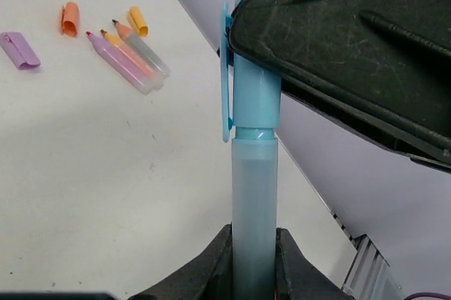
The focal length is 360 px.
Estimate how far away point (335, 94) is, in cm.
9.8
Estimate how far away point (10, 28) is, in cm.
40.0
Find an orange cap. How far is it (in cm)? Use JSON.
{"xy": [68, 18], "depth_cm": 44.1}
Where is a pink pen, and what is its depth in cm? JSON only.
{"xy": [110, 53], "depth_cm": 47.5}
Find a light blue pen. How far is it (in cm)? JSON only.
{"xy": [258, 87], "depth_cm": 10.4}
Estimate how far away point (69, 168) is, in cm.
37.6
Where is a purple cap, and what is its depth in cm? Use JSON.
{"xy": [11, 42], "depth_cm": 37.8}
